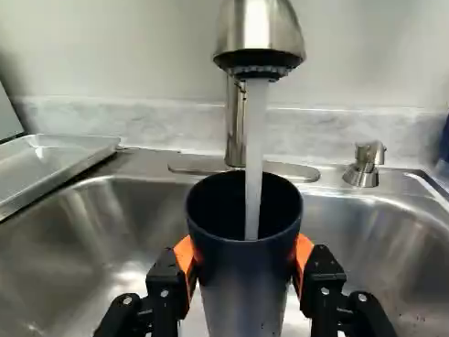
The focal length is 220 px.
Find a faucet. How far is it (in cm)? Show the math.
Position in the image: (360, 173)
Edge pixels: (359, 186), (370, 142)
Apparent size = sqrt((370 - 359)**2 + (186 - 142)**2) = 45 px
True size ~ 6.7 cm
Depth = focal length * true size / apparent size = 220 * 6.7 / 45 = 32.8 cm
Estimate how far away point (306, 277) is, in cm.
13.1
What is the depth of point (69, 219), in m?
0.347
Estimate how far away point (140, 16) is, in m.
0.373
